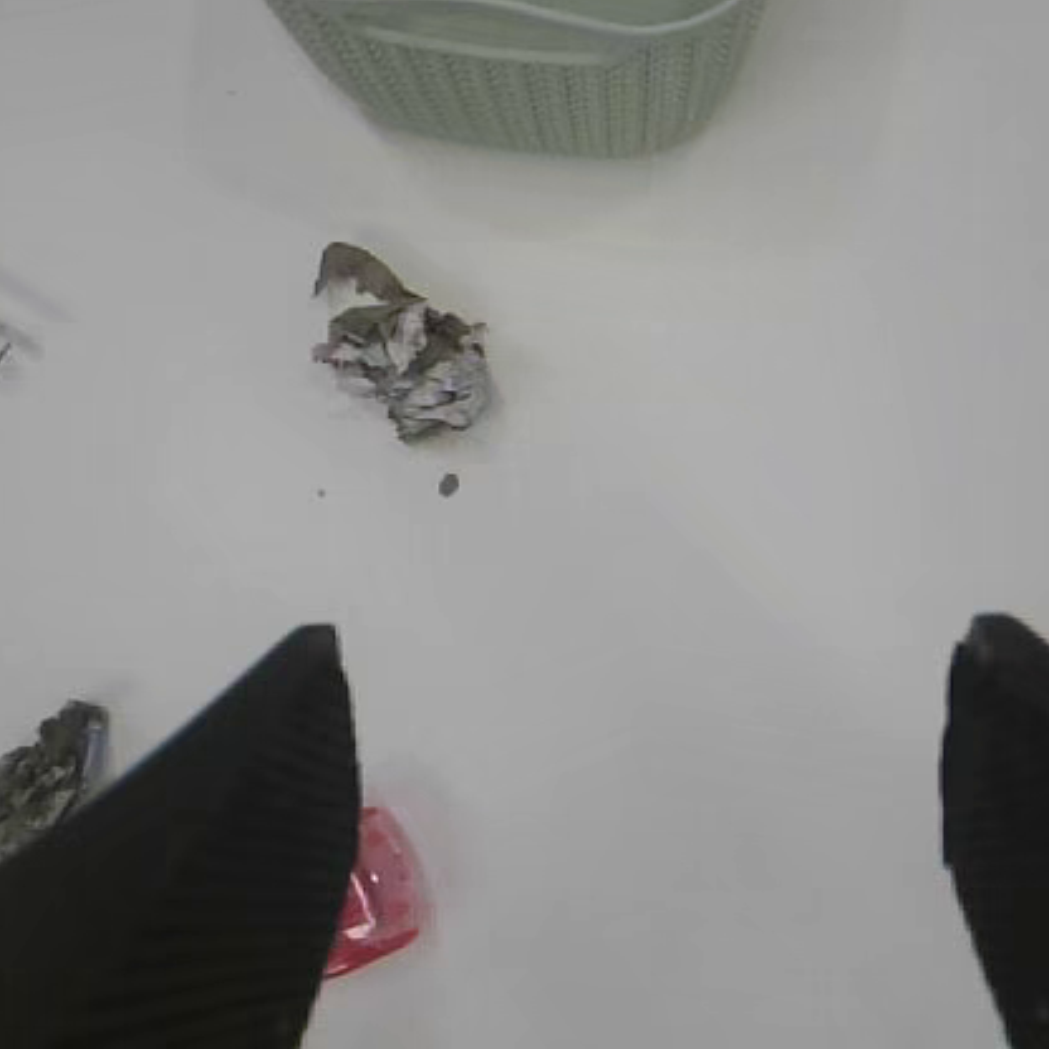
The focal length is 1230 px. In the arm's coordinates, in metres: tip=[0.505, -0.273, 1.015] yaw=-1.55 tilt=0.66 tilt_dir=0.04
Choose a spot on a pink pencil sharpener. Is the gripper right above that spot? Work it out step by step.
Pink pencil sharpener: pixel (376, 901)
Spot straight below the gripper: (639, 679)
Error right in the image ~ -0.067 m
Error up in the image ~ -0.055 m
Image right, in the arm's axes = (cos(yaw), sin(yaw)) = (cos(-1.55), sin(-1.55)) = (0.021, -1.000)
Image up, in the arm's axes = (-sin(yaw), cos(yaw)) = (1.000, 0.021)
Move = error right * image right + error up * image up = -0.067 * (0.021, -1.000) + (-0.055) * (1.000, 0.021) = (-0.056, 0.066) m
Target = tip + move = (0.505, -0.273) + (-0.056, 0.066) = (0.449, -0.207) m
Distance to move = sqrt((-0.056)**2 + 0.066**2) = 0.087 m
Lined up (within 0.02 m)? 0.087 >= 0.02, so no
